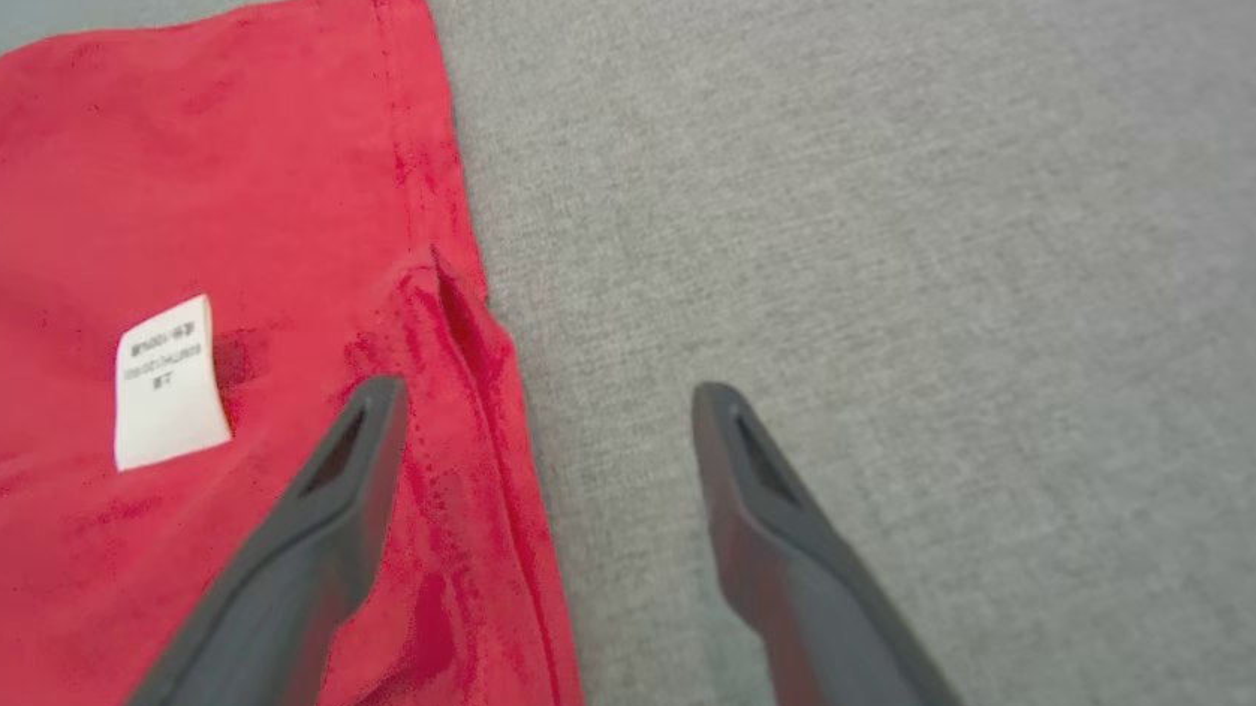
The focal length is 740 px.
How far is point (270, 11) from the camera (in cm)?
23.9
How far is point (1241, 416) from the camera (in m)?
0.122
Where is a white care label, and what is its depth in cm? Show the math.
Location: (171, 422)
Opposite edges: (152, 318), (175, 457)
Apparent size = sqrt((175 - 152)^2 + (457 - 318)^2) = 141 px
True size ≈ 3.0 cm
Distance from the camera = focal length * true size / apparent size = 740 * 3.0 / 141 = 15.7 cm
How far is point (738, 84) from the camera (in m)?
0.186
